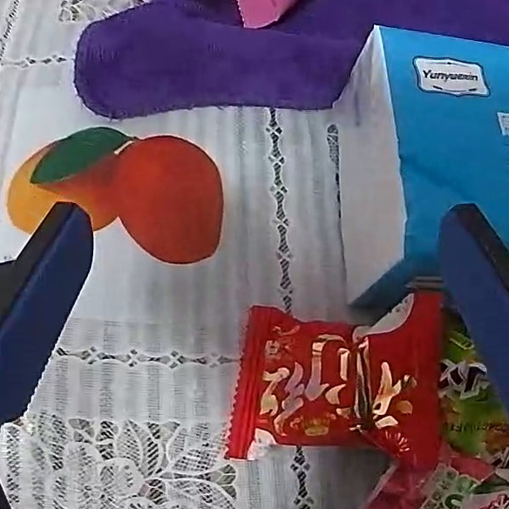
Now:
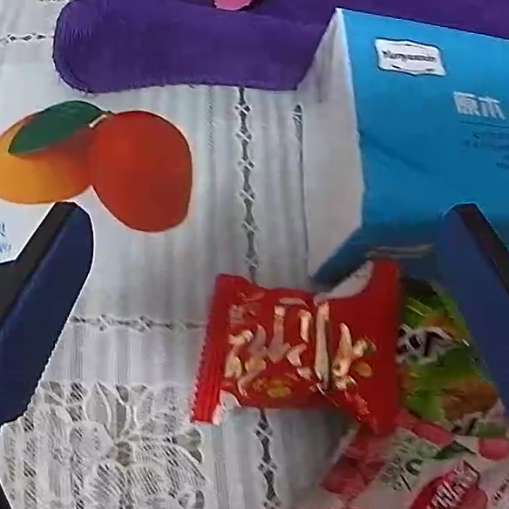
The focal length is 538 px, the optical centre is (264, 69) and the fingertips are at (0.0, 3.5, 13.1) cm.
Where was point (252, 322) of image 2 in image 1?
[288, 358]
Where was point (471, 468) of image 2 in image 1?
out of view
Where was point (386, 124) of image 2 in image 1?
[428, 148]
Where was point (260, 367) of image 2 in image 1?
[297, 405]
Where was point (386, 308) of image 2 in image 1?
[428, 342]
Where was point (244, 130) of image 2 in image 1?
[276, 153]
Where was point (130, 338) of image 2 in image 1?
[161, 374]
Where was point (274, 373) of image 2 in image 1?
[311, 412]
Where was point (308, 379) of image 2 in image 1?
[348, 419]
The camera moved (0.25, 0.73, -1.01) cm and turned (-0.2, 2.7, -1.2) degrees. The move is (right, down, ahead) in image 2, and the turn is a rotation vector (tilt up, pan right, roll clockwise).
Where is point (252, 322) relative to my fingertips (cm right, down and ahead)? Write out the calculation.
Same point in image 1: (288, 358)
Lens distortion: too large to triangulate
Estimated depth: about 15.9 cm
Right of the camera: about -0.4 cm
Down from the camera: about 8.1 cm
From the fingertips = (right, down, depth) - fingertips = (-0.4, 8.1, 15.9) - (0.0, 3.5, 13.1) = (-0.4, 4.6, 2.8) cm
Is that point where the fingertips would close? no
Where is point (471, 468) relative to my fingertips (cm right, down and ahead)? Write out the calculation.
Same point in image 1: out of view, so can't triangulate
Estimated depth: about 12.3 cm
Right of the camera: about 6.4 cm
Down from the camera: about 12.4 cm
From the fingertips = (right, down, depth) - fingertips = (6.4, 12.4, 12.3) - (0.0, 3.5, 13.1) = (6.4, 8.9, -0.8) cm
Is that point where the fingertips would close? no
